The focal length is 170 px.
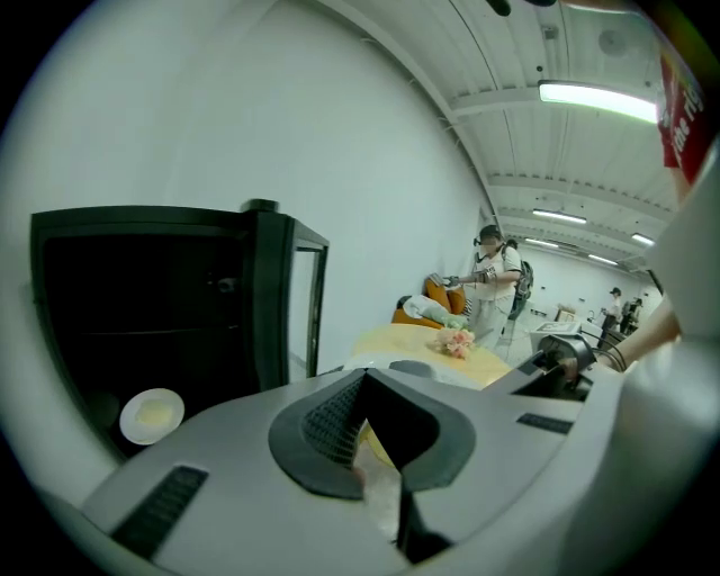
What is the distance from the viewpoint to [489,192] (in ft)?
9.284

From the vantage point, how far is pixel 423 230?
5.220 feet

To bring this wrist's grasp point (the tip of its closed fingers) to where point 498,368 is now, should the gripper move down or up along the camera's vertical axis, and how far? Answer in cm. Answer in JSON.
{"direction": "down", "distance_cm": 25.2}

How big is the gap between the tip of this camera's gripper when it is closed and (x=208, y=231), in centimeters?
23.9

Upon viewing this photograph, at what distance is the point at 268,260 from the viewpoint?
185 mm

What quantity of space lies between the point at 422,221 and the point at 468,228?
5.422 feet

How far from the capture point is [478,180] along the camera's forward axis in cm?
258.9

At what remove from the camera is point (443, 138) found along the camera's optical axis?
1.518m

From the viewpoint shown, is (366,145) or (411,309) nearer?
(366,145)

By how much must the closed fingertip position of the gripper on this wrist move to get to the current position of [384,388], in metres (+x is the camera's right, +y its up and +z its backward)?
(0.003, -0.003, 0.026)

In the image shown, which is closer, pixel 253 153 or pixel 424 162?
pixel 253 153

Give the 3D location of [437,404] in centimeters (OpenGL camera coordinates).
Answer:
(3.2, -5.2, -6.2)

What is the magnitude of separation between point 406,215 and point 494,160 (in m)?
2.439

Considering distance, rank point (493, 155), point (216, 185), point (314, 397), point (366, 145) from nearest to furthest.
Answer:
point (314, 397)
point (216, 185)
point (366, 145)
point (493, 155)

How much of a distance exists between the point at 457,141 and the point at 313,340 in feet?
9.435

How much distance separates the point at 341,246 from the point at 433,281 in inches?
49.45

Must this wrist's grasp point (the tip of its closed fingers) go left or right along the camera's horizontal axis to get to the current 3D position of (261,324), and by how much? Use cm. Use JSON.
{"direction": "left", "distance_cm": 13.7}

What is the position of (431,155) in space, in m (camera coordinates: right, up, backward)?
(0.691, 1.312, -1.414)

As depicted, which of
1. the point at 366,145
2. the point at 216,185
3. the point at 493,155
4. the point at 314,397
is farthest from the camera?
the point at 493,155

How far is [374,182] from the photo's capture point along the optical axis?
3.418ft

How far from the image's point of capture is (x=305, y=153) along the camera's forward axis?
0.707 metres

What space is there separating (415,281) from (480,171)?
2.452m

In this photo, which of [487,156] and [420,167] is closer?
[420,167]

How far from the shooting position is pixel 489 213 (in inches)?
141.30

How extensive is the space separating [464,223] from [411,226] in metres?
1.565

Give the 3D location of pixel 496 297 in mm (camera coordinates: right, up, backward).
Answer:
(1174, -113, -1273)

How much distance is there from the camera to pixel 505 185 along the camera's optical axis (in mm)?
2308
